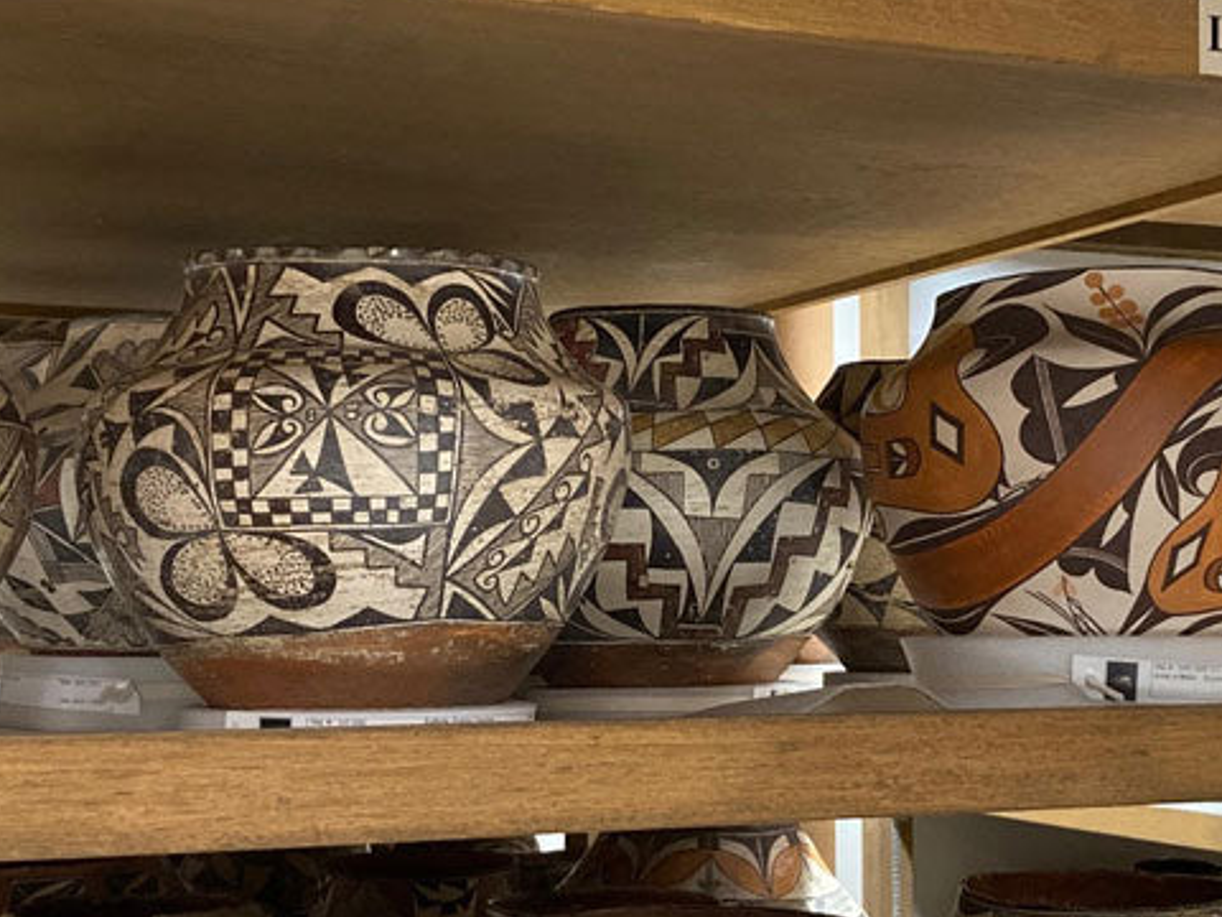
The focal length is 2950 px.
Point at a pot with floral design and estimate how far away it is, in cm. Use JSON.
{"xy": [355, 480], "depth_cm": 159.1}
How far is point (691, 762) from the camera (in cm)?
156.2
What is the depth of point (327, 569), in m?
1.592
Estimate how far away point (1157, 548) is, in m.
1.862
